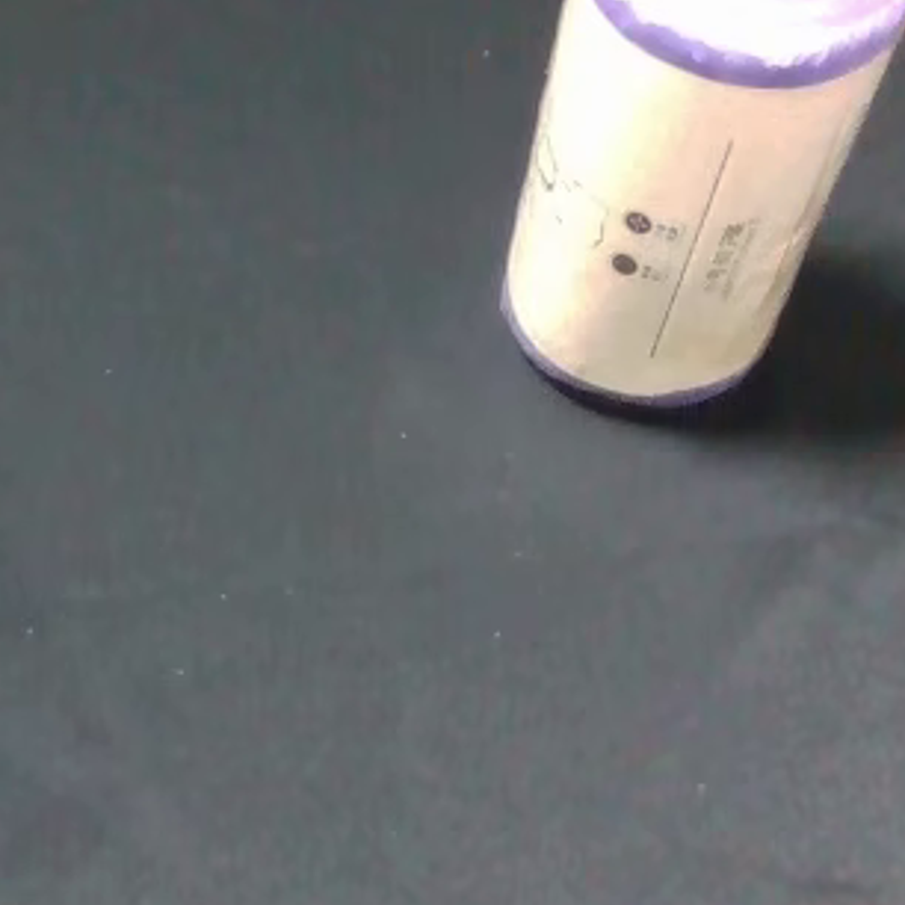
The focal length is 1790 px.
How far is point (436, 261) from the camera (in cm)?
45.4
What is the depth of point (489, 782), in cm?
38.1
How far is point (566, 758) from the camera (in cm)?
38.4
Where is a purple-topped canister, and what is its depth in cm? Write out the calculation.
Pixel: (734, 16)
Edges: (545, 95), (842, 163)
Span in pixels = sqrt((842 - 545)^2 + (163 - 95)^2) = 305 px
Physical span: about 6.1 cm
Depth = focal length * physical span / span in pixels = 1790 * 6.1 / 305 = 35.8 cm
